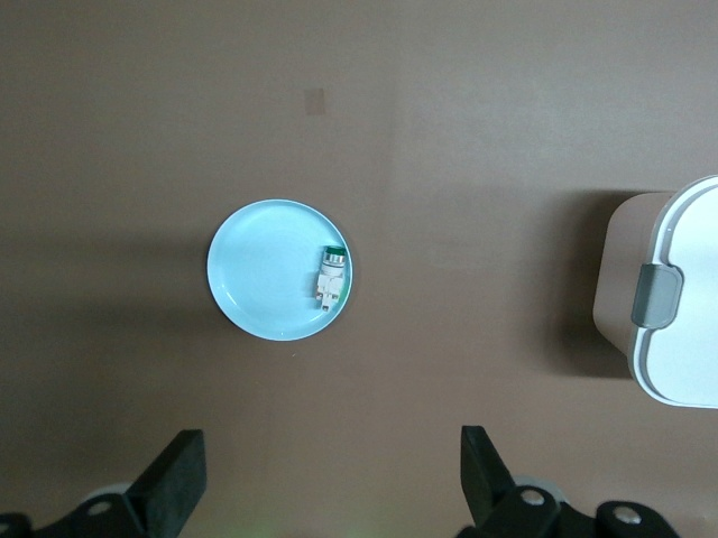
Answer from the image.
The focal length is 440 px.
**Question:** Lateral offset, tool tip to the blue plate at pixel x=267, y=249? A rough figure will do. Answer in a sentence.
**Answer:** Laterally, the blue plate lies away from the gripper tips by 0.11 m left.

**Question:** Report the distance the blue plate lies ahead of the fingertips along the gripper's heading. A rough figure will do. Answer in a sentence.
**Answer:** Only counting the approach direction, the blue plate is forward of the fingertip plane by 0.41 m.

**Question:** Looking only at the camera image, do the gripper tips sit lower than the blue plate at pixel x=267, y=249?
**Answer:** Yes.

